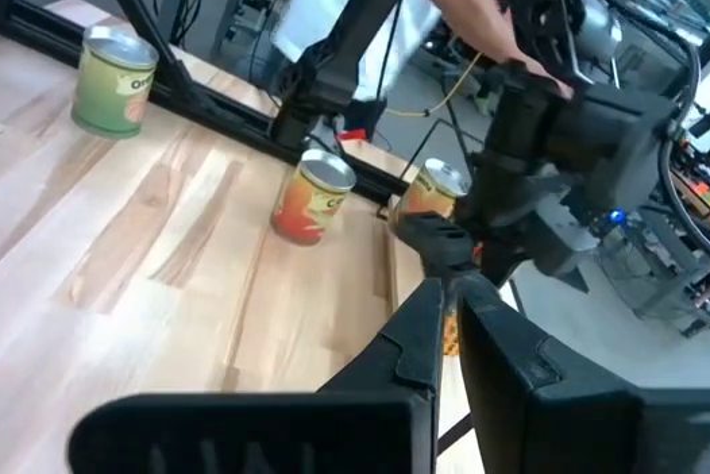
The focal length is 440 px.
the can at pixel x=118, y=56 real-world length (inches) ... 4.7
